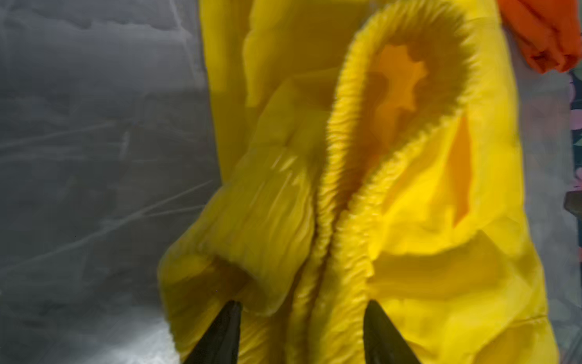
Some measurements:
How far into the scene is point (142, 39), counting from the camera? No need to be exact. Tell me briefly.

Point (142, 39) sits 112 mm from the camera.

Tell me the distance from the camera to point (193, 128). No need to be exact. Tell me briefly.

Point (193, 128) appears at a camera distance of 124 mm.

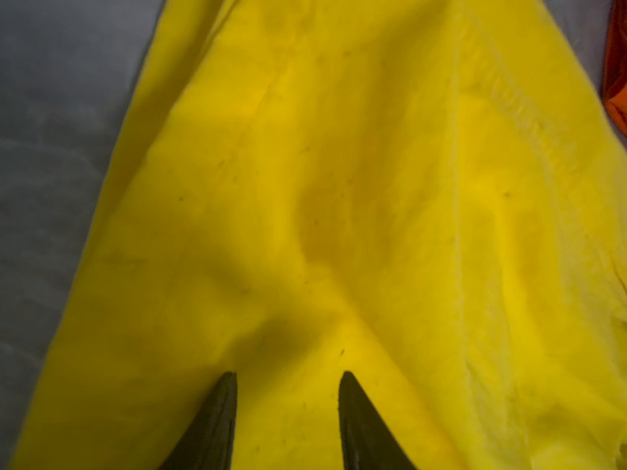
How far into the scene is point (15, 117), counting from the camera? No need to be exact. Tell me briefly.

Point (15, 117) sits 66 mm from the camera.

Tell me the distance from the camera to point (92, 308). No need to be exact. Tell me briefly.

Point (92, 308) appears at a camera distance of 78 mm.

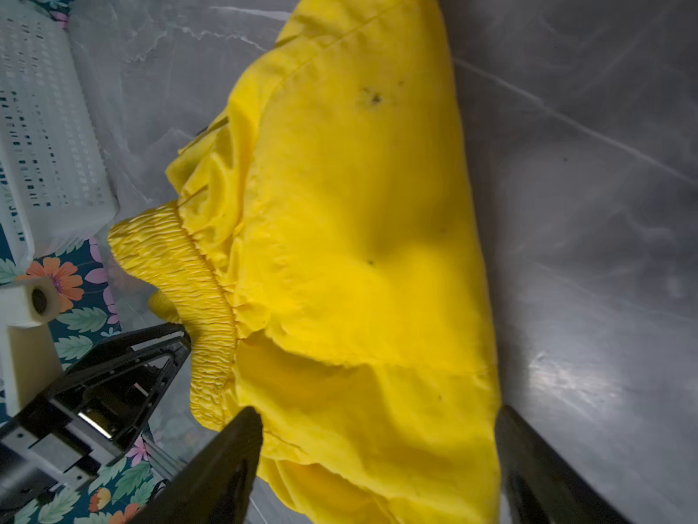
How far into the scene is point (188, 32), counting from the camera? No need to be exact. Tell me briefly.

Point (188, 32) sits 269 mm from the camera.

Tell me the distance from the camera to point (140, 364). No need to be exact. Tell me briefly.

Point (140, 364) appears at a camera distance of 240 mm.

